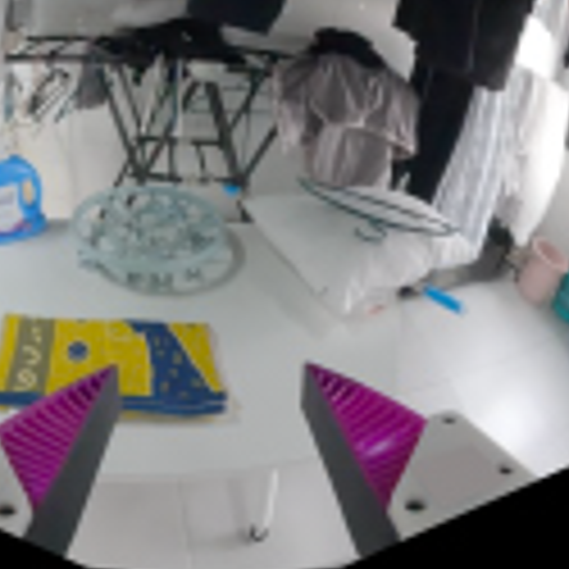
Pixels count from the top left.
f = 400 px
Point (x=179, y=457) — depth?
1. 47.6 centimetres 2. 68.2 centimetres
1.
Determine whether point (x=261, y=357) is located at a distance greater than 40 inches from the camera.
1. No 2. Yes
1.
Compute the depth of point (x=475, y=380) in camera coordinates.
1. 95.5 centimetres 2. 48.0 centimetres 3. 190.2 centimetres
3.
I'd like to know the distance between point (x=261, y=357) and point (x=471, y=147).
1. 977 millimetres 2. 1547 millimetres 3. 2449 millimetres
2.
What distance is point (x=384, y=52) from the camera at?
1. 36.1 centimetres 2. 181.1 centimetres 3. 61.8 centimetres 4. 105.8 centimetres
2.
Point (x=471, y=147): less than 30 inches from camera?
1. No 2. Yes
1.
